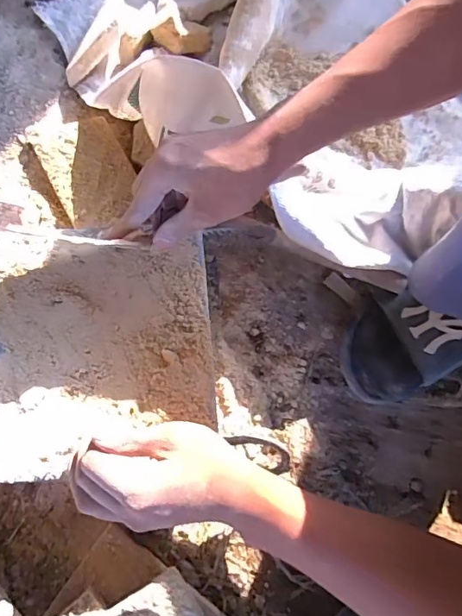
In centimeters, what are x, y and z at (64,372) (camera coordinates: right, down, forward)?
(-15.4, 5.7, 41.5)

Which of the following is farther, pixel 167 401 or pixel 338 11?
pixel 338 11

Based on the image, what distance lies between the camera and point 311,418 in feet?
1.905

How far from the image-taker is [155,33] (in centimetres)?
59.5

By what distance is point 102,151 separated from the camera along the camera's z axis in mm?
577

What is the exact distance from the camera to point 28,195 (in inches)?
22.42

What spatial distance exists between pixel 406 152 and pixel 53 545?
641mm

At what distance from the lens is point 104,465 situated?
333 mm

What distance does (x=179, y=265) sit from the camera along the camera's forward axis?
453mm

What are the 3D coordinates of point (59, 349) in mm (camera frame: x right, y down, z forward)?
(-160, 37, 418)

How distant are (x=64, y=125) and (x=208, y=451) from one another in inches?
17.69

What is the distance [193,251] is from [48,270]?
138 mm

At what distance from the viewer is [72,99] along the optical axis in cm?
61.5

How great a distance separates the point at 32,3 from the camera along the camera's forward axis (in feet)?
2.062

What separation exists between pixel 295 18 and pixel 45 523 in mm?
718

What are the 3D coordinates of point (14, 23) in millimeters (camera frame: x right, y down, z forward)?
(-310, -403, 622)

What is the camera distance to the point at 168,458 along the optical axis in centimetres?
33.9

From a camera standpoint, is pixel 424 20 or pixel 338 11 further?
pixel 338 11

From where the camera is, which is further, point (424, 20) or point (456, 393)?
point (456, 393)

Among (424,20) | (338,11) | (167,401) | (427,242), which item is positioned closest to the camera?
(424,20)

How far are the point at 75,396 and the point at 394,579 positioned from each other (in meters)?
0.268

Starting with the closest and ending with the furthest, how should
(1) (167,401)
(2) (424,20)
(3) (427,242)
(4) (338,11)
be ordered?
(2) (424,20) → (1) (167,401) → (3) (427,242) → (4) (338,11)

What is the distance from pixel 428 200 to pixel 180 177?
273 millimetres
